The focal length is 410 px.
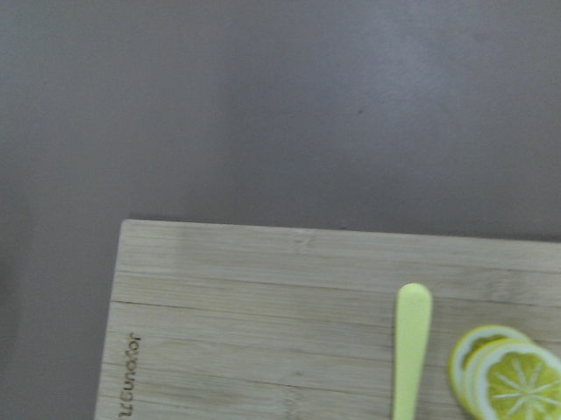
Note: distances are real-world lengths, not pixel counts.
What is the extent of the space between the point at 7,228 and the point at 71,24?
194mm

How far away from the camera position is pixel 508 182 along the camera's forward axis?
11.44 inches

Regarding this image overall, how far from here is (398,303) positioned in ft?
0.893

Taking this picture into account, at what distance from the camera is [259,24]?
1.133 feet

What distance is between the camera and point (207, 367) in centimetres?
29.4

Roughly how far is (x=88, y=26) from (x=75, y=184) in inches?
5.90

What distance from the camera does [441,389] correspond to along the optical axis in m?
0.260

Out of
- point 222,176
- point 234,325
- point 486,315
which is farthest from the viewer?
point 222,176

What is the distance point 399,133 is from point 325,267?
0.117 metres

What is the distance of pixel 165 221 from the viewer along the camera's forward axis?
12.63 inches

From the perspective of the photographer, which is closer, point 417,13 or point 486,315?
point 486,315

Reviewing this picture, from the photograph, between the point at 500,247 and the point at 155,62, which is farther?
the point at 155,62

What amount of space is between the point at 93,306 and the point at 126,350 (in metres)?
0.046

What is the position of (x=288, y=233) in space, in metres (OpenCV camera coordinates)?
(0.005, 0.018, 0.304)

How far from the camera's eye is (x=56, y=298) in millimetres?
326

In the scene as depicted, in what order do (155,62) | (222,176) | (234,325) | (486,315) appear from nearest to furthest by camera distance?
1. (486,315)
2. (234,325)
3. (222,176)
4. (155,62)

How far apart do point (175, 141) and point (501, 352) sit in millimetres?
279

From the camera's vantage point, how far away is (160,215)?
32.6 cm

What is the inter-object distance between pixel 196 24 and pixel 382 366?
0.315 m

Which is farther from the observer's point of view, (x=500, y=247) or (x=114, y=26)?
(x=114, y=26)

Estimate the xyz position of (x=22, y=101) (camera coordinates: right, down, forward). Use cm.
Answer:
(-23.5, -9.8, 36.7)

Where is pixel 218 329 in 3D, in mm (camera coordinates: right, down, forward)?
(-46, 89, 298)

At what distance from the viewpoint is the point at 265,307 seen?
29.6cm
